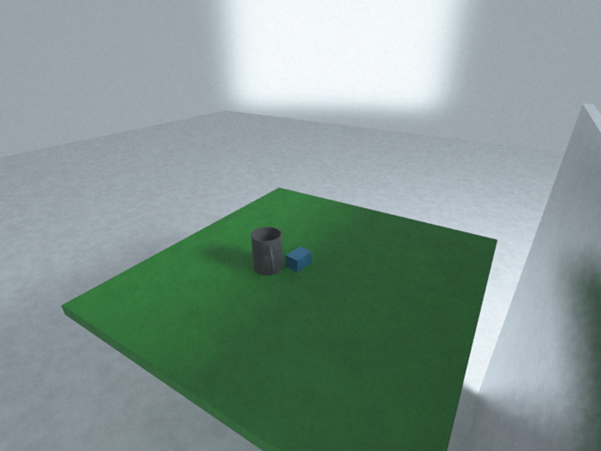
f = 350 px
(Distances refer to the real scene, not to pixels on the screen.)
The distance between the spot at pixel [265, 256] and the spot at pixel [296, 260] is 8.0cm.
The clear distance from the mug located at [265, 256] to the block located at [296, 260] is 0.8cm.
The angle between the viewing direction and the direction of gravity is 62°.
